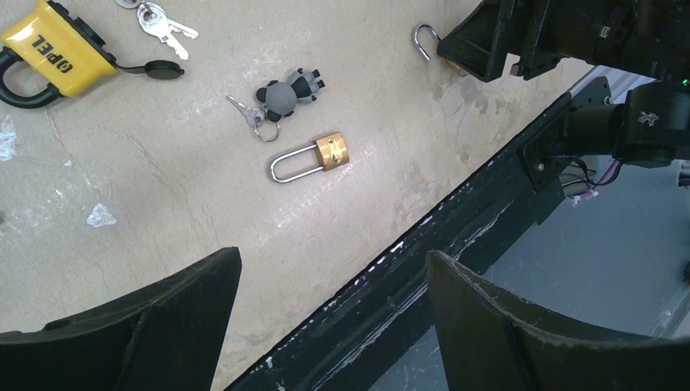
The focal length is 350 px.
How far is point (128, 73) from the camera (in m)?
0.249
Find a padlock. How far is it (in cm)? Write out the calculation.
Position in the image: (329, 146)
Edge pixels: (304, 147), (313, 172)
Size in the image = sqrt((313 - 304)^2 + (172 - 147)^2) = 27 px
True size: about 2.4 cm
Distance = focal length * true size / size in the image = 350 * 2.4 / 27 = 31.1 cm
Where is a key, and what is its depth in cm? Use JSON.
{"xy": [255, 116], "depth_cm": 29.0}
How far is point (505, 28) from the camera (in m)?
0.277
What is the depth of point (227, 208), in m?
0.291
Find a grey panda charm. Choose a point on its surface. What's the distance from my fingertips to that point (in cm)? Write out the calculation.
Where the fingertips would meet: pixel (331, 256), depth: about 14.8 cm
Grey panda charm: pixel (279, 95), depth: about 28.6 cm
Ahead = object depth - fingertip depth = 28.6 - 14.8 = 13.8 cm
Right of the fingertips: about -5.0 cm
Down from the fingertips: about -10.8 cm
Total distance = sqrt(ahead^2 + right^2 + down^2) = sqrt(13.8^2 + (-5.0)^2 + (-10.8)^2) = 18.2 cm
